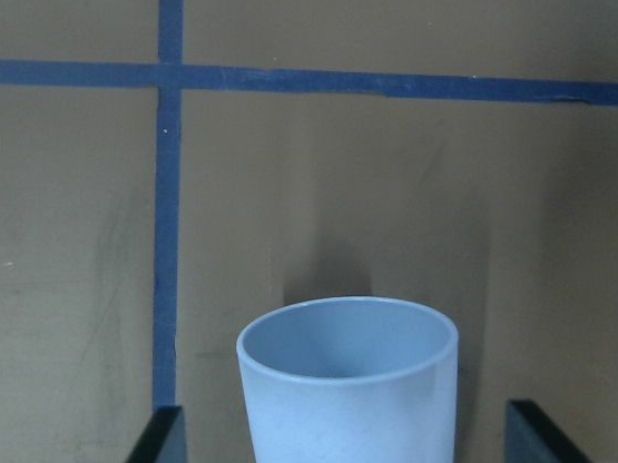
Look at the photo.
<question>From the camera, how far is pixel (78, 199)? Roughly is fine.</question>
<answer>Pixel (78, 199) sits 217 millimetres from the camera.</answer>
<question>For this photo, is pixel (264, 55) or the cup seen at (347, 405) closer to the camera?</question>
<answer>Measured from the camera, the closer of pixel (264, 55) and the cup seen at (347, 405) is the cup seen at (347, 405).</answer>
